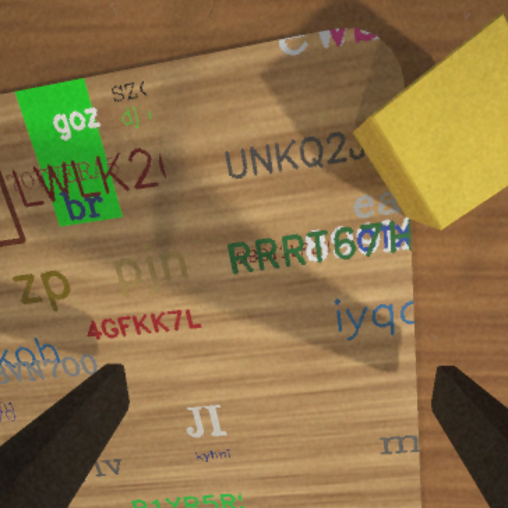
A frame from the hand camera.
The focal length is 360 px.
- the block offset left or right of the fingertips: Right: 33mm
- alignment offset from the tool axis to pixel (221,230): Left: 17mm and up: 39mm
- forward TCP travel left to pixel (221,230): 16mm
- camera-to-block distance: 66mm
